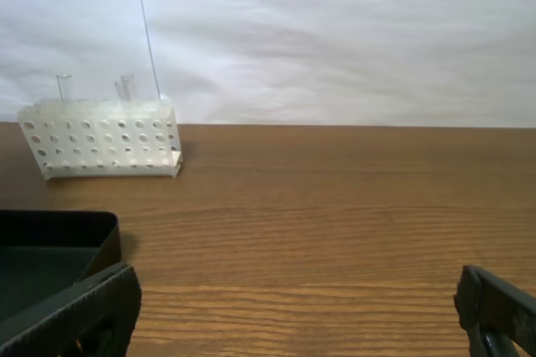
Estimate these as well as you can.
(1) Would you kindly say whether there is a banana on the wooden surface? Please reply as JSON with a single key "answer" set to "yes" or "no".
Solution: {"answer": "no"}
(2) For my lab report, what is the width of the rack @ column 102, row 149 in millimeters? Number only.
Solution: 101
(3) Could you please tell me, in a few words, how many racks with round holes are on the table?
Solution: Just one rack
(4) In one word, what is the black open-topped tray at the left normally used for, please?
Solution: Storage
